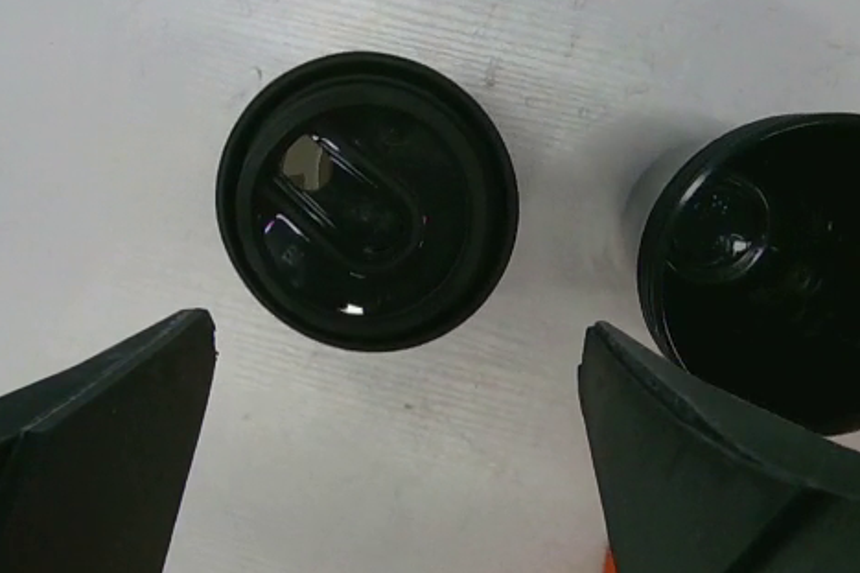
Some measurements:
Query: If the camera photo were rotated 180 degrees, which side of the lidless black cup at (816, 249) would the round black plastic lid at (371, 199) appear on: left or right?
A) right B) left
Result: A) right
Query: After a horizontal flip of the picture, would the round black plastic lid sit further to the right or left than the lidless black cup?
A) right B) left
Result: A) right
